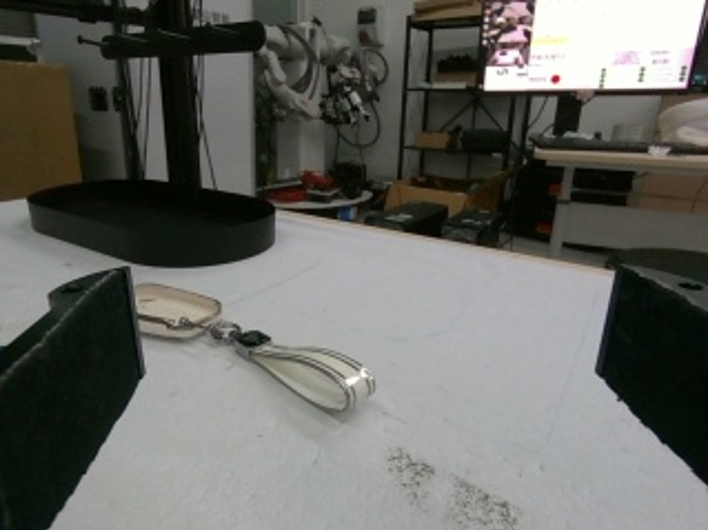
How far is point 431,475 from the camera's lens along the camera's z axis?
0.598ft

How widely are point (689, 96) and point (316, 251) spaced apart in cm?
159.2

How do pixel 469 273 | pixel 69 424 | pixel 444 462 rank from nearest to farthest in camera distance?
1. pixel 69 424
2. pixel 444 462
3. pixel 469 273

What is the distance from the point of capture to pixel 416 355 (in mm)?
267

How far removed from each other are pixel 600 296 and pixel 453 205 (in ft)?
7.15

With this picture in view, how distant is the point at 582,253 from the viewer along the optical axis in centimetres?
208.9

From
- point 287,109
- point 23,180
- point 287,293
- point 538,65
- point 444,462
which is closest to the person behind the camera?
point 444,462

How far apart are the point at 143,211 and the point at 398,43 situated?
3050mm

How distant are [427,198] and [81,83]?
1796 mm

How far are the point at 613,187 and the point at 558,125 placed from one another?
89.2 centimetres

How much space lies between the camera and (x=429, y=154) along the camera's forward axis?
3352mm

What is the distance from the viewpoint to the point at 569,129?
170.9 cm

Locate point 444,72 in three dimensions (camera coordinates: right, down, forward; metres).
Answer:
(0.570, -1.224, 3.106)

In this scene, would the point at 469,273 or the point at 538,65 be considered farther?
the point at 538,65

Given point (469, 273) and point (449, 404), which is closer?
point (449, 404)

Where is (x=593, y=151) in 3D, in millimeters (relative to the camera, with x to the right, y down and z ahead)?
(642, -305, 1349)

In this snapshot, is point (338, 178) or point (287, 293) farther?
point (338, 178)

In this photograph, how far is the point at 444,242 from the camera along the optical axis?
0.47 m

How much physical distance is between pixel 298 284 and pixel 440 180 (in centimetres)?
278.6

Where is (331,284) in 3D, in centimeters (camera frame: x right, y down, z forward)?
(-1.7, 1.5, 36.0)

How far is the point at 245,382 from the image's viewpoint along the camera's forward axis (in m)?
0.23

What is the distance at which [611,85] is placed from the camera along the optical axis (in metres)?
1.55

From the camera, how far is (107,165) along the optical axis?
2.23 m
